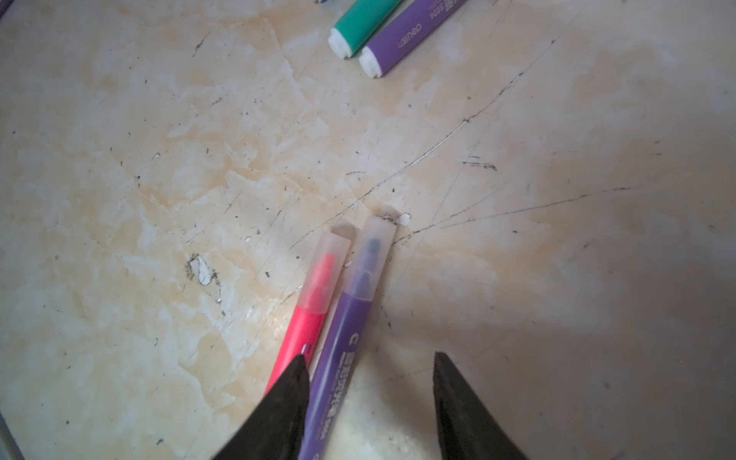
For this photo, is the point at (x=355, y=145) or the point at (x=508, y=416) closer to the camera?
point at (x=508, y=416)

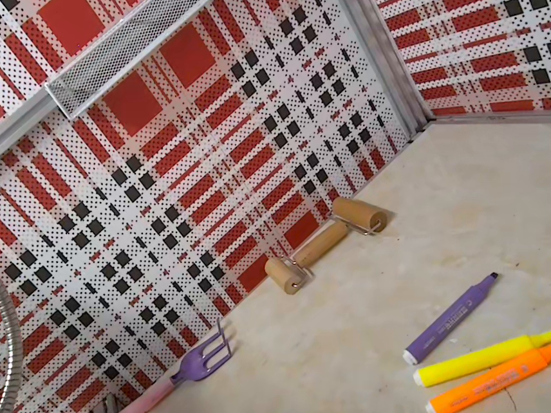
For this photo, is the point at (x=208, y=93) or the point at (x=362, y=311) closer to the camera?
point at (x=362, y=311)

